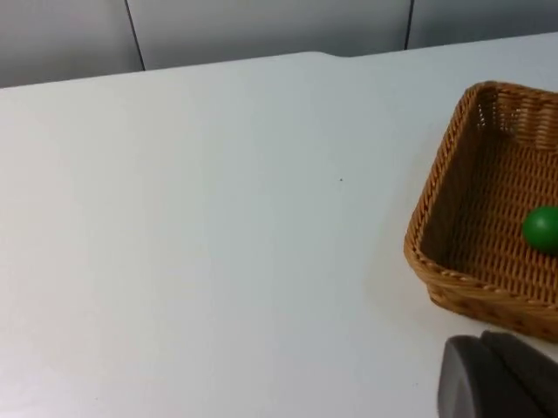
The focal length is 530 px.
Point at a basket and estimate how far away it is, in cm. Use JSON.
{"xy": [475, 292], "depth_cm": 39.6}
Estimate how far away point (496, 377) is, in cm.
9.6
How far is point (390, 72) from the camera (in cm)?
72.4
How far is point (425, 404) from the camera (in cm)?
40.9
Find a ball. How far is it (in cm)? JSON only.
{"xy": [542, 228], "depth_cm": 47.0}
